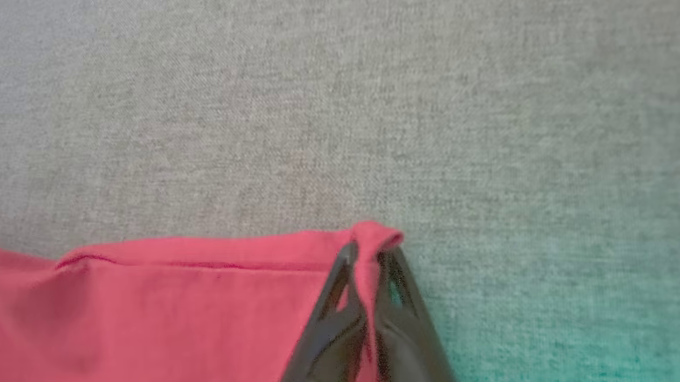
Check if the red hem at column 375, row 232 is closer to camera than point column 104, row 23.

Yes

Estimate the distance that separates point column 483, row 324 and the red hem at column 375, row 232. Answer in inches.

1.2 inches

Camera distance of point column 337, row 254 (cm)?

9.7 centimetres

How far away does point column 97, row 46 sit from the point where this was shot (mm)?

182 millimetres

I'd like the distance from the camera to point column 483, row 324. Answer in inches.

3.5 inches

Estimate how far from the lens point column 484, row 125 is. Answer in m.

0.107 metres

